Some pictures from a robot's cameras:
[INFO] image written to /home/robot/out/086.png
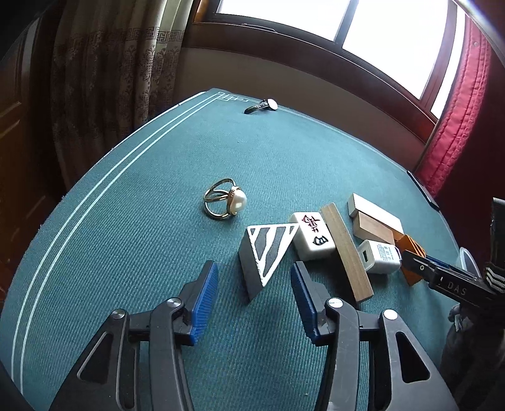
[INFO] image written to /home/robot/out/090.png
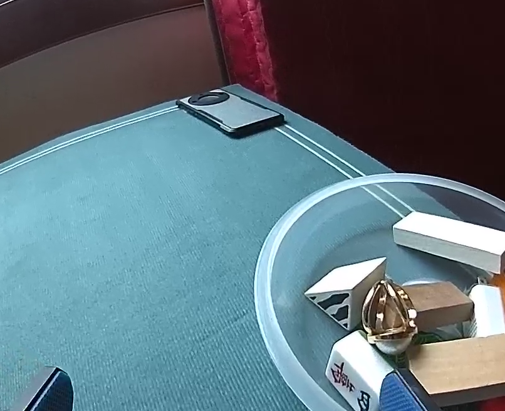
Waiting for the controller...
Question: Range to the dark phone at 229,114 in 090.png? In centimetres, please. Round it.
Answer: Roughly 48 centimeters.

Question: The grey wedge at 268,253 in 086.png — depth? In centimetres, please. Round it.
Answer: Roughly 12 centimeters.

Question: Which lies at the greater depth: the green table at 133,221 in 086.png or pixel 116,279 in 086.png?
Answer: The green table at 133,221 in 086.png.

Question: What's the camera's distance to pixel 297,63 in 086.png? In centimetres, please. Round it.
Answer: Roughly 50 centimeters.

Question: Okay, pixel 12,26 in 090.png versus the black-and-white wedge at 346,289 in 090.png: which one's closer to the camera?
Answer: The black-and-white wedge at 346,289 in 090.png.

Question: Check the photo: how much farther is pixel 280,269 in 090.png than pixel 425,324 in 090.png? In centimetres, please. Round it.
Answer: Roughly 5 centimeters.

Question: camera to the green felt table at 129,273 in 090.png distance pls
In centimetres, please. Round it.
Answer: Roughly 27 centimeters.

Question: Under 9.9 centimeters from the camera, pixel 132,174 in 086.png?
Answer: No.

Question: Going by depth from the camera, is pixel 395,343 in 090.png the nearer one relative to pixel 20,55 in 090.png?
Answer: Yes.

